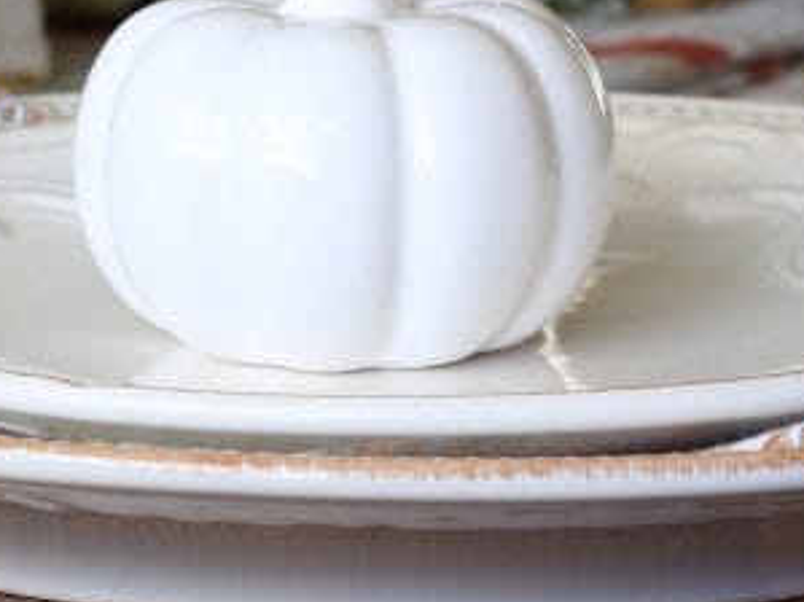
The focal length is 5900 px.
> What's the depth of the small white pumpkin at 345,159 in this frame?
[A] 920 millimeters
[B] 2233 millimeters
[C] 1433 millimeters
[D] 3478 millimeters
A
